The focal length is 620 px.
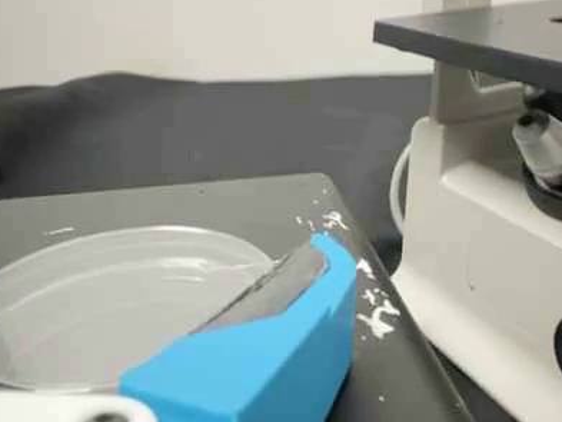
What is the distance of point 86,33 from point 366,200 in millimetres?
721

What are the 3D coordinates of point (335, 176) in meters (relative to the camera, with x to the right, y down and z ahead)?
(0.054, -0.034, 0.617)

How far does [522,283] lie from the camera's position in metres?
0.304

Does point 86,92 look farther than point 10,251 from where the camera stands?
Yes

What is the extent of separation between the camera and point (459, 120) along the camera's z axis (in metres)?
0.352

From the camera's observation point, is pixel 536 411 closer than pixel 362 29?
Yes

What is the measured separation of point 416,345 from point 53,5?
3.394 feet

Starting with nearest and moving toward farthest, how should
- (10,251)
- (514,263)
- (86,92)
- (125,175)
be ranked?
(10,251)
(514,263)
(125,175)
(86,92)

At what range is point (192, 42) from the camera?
105.7 cm

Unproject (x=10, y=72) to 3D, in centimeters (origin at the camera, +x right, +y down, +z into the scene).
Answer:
(-46.0, -23.9, 111.7)

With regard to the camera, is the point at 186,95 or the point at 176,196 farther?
the point at 186,95

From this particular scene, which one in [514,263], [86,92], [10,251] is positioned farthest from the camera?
[86,92]

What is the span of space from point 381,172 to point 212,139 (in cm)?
24.0

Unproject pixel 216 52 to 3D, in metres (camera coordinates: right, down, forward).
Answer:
(-0.108, -0.269, 1.060)

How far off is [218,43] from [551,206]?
2.778ft

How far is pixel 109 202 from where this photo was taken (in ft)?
0.944

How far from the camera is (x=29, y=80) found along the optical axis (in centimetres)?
112.1

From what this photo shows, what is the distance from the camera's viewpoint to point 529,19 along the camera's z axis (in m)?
0.302

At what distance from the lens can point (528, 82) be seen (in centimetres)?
23.1

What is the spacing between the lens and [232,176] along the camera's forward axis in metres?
0.642

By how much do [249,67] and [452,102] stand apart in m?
0.756

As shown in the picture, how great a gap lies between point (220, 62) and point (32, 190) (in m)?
0.516

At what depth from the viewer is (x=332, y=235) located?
0.801 feet
